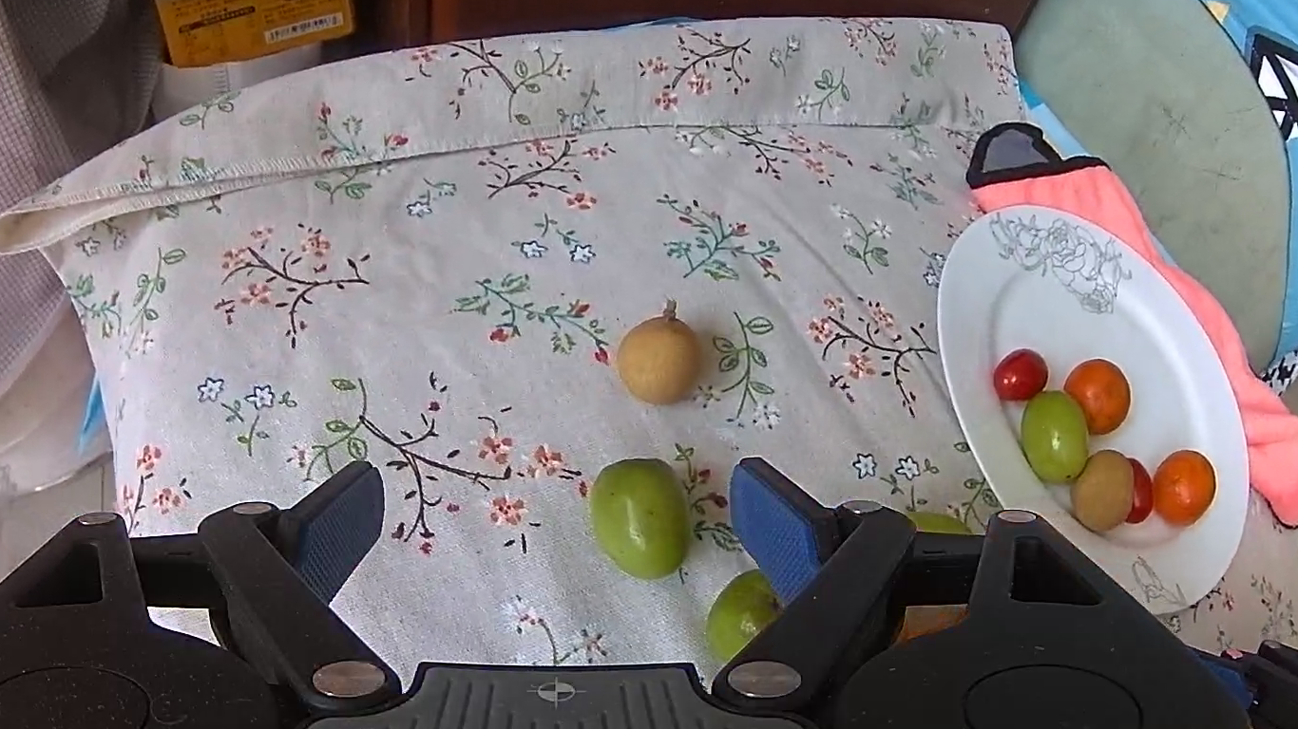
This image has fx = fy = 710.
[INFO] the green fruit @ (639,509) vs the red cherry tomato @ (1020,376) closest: green fruit
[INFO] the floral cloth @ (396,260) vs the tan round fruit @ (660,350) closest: tan round fruit
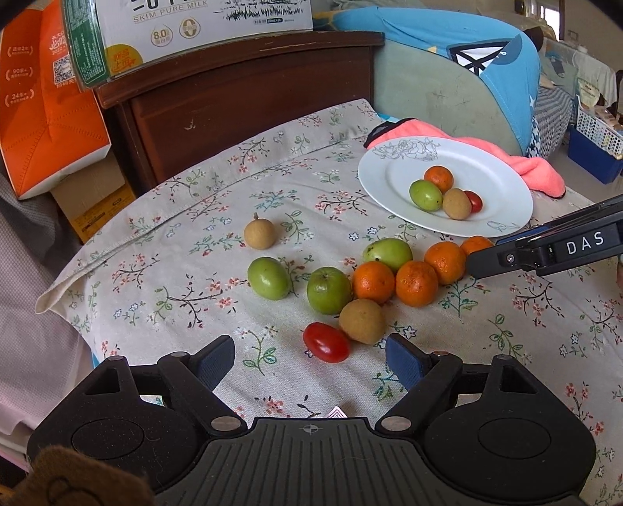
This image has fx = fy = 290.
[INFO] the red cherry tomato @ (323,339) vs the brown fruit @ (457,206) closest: red cherry tomato
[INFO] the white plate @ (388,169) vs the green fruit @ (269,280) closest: green fruit
